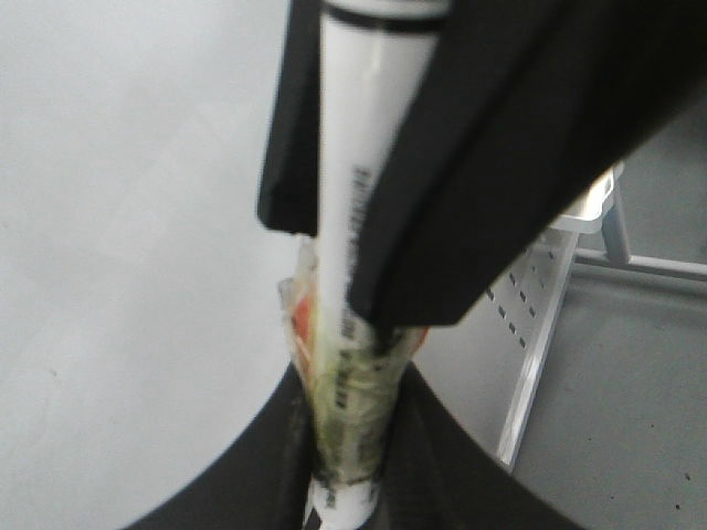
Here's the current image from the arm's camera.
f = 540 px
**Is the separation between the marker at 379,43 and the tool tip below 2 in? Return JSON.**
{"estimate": false}

